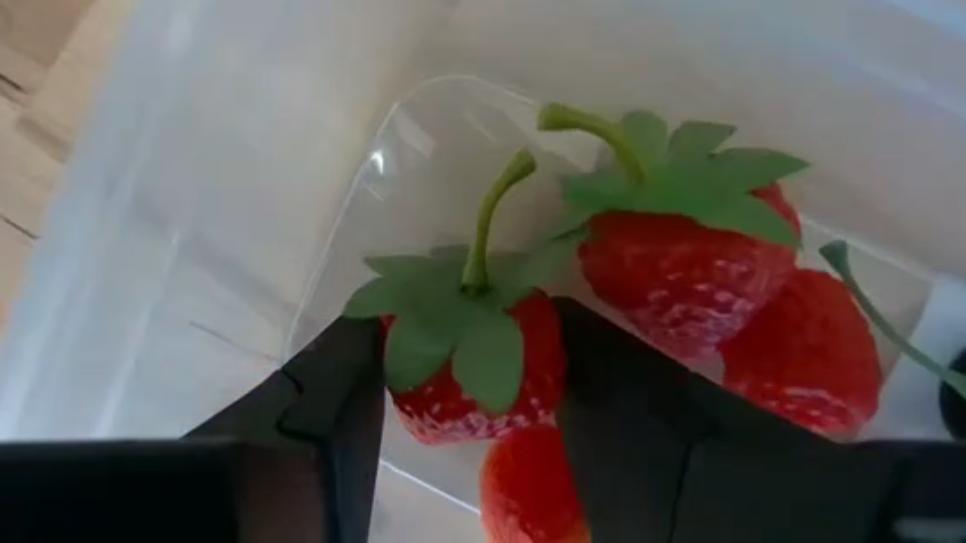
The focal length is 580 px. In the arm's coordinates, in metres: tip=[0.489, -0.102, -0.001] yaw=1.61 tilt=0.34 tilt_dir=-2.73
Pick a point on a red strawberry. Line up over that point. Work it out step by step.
Red strawberry: pixel (472, 374)
Spot straight below the gripper: (477, 328)
Offset right in the picture ~ 0.000 m
Offset up in the picture ~ -0.002 m
Picture right, in the arm's axes = (cos(yaw), sin(yaw)) = (cos(1.61), sin(1.61)) = (-0.039, 0.999)
Picture up, in the arm's axes = (-sin(yaw), cos(yaw)) = (-0.999, -0.039)
Move = offset right * picture right + offset up * picture up = 0.000 * (-0.039, 0.999) + (-0.002) * (-0.999, -0.039) = (0.002, 0.000) m
New position = tip + move = (0.489, -0.102) + (0.002, 0.000) = (0.491, -0.102) m
Length of the move = sqrt(0.002**2 + 0.000**2) = 0.002 m
Lined up before moving (within 0.02 m)? 0.002 < 0.02, so yes
